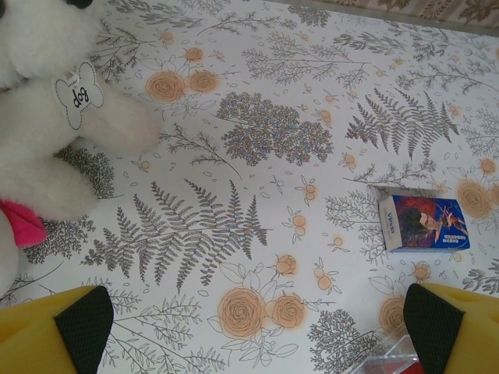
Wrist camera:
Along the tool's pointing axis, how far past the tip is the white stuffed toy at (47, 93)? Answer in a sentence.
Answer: The axial distance from the jaws to the white stuffed toy at (47, 93) is 11.4 centimeters.
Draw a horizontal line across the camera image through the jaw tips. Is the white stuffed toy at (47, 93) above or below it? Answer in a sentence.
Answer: In the camera image, the white stuffed toy at (47, 93) is above the jaw tips.
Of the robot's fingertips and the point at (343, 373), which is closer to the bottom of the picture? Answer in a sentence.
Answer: The point at (343, 373) is nearer the bottom of the picture than the robot's fingertips.
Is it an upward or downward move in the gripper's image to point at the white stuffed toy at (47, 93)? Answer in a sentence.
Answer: In the gripper's camera frame, the direction toward the white stuffed toy at (47, 93) is up.
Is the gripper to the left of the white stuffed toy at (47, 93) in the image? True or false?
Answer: false
